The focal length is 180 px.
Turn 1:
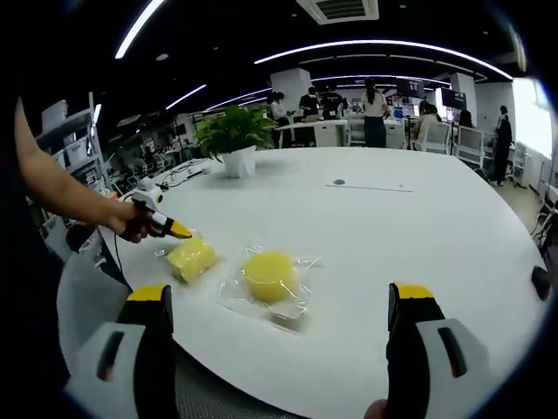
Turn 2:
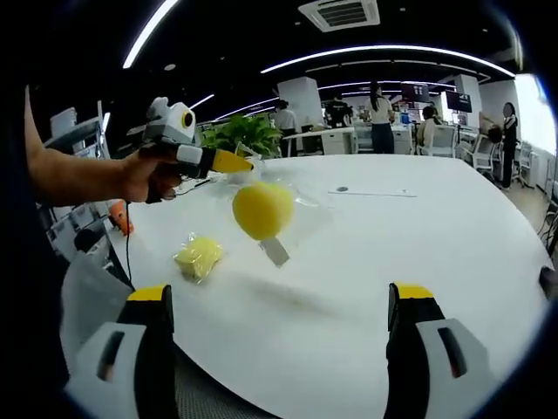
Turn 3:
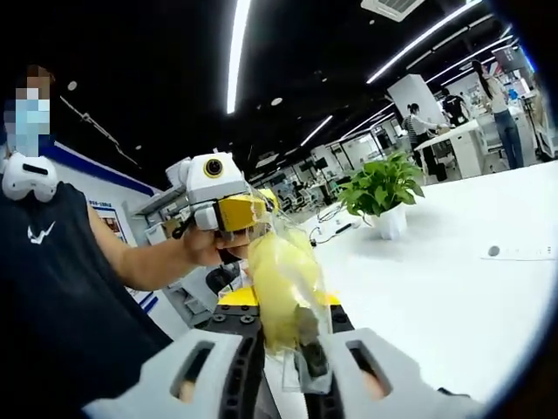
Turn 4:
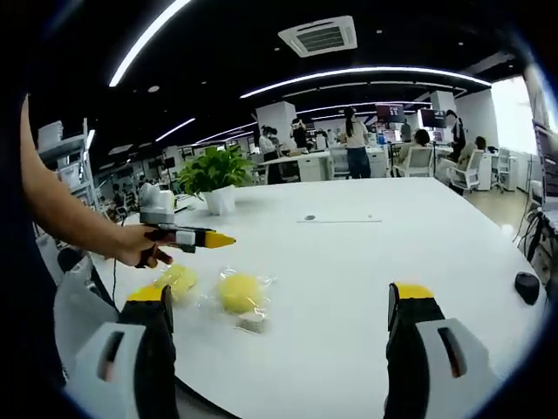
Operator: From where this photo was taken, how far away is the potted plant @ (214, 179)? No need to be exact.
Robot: 0.79 m
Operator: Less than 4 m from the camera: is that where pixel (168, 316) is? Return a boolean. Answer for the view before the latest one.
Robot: True
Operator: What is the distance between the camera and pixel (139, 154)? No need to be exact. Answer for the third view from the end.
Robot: 0.19 m
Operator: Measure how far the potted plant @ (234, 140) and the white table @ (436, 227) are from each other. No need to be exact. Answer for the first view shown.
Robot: 0.76 m
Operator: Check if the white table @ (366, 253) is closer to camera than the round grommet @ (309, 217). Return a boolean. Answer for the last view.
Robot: True
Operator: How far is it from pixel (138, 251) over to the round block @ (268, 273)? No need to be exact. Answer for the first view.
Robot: 0.43 m
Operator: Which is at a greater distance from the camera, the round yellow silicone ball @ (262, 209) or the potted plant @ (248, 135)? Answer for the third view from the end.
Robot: The potted plant
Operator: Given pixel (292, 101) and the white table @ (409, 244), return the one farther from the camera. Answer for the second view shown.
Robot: Pixel (292, 101)
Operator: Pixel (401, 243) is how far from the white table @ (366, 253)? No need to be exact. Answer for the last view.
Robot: 0.10 m
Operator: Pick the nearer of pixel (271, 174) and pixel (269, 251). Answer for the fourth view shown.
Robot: Pixel (269, 251)
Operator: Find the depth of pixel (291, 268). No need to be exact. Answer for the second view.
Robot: 0.32 m
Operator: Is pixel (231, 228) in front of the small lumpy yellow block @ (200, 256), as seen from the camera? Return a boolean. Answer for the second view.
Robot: False
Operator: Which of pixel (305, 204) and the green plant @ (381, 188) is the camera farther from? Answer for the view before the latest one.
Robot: Pixel (305, 204)
